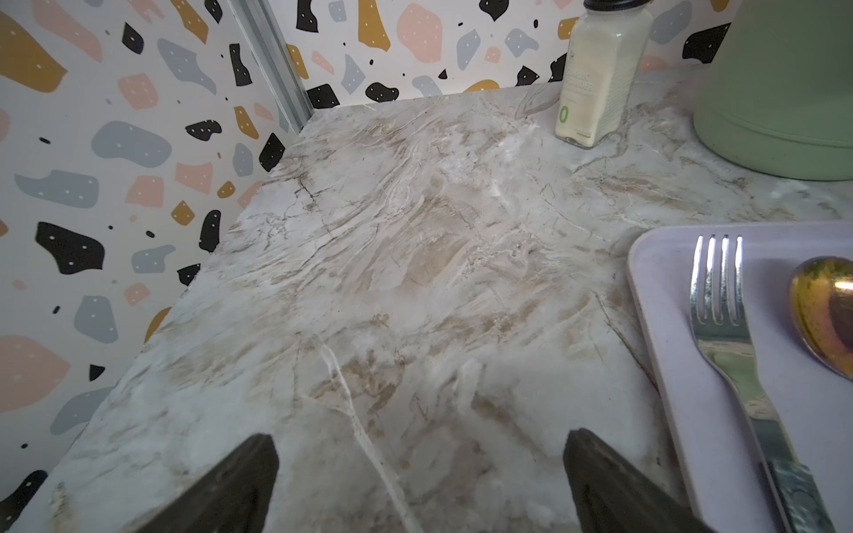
wrist camera vertical offset from the tool axis to the lilac tray near (x=747, y=504)
A) 4.1 cm up B) 4.1 cm down
-> B
Which direction, left or right, aligns the end effector with the lilac tray near (x=747, y=504)?
A) left B) right
-> B
